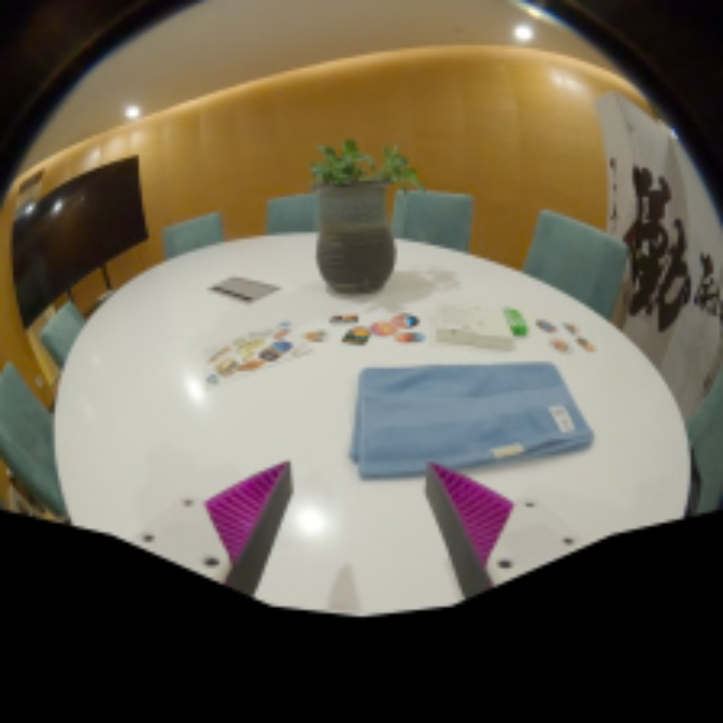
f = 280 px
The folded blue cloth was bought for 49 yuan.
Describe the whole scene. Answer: A round white table stands in a room with wood-toned walls, surrounded by teal chairs. On it are a folded blue cloth, a plant in a dark pot, a scattering of colourful sticker-like pieces and a few other small items. A large dark screen is on the left, and a panel with bold black calligraphy is on the right.
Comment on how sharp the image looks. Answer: The image is somewhat soft and low in resolution, so fine details are hard to make out.
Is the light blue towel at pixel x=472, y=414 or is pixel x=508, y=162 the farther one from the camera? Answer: Probably pixel x=508, y=162.
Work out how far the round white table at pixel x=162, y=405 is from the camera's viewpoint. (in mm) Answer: 413 millimetres.
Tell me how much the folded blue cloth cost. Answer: 49 yuan
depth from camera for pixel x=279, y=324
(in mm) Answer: 612 millimetres from the camera.
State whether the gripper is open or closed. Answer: The gripper is open, with a wide gap between its two fingers.
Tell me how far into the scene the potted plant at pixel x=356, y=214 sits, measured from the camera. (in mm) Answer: The depth is 573 millimetres.
